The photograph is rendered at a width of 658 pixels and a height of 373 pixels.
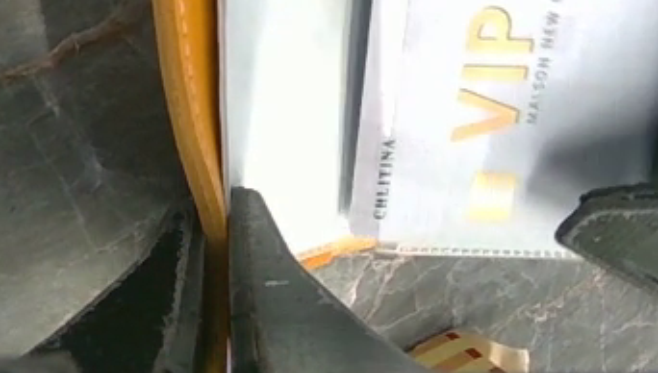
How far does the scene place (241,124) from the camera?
13.4 cm

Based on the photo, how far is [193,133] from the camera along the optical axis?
0.411 ft

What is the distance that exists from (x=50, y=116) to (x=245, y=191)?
0.034m

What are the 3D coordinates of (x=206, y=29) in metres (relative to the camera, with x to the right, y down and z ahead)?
(-0.019, -0.024, 0.123)

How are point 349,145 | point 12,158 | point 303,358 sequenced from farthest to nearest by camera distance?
point 349,145
point 12,158
point 303,358

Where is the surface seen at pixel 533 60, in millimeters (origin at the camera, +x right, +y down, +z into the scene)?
(36, -22, 150)

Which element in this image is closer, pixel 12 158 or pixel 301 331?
pixel 301 331

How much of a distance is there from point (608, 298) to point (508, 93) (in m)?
0.133

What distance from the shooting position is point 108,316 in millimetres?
89

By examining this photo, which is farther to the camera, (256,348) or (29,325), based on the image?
(29,325)

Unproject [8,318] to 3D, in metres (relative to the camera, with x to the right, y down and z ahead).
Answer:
(-0.056, 0.023, 0.142)

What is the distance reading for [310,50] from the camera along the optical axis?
0.449 ft

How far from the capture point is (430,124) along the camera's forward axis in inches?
6.02

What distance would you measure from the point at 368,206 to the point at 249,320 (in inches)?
2.83

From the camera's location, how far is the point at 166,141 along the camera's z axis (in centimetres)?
14.4

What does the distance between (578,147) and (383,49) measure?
46mm

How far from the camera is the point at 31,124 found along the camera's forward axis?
0.416ft

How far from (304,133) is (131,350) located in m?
0.071

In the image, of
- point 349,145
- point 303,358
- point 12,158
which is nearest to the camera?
point 303,358

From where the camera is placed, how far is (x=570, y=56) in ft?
0.496

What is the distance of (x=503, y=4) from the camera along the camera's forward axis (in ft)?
0.468

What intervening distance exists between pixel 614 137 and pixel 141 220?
0.090m

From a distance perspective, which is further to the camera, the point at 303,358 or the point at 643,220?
the point at 643,220
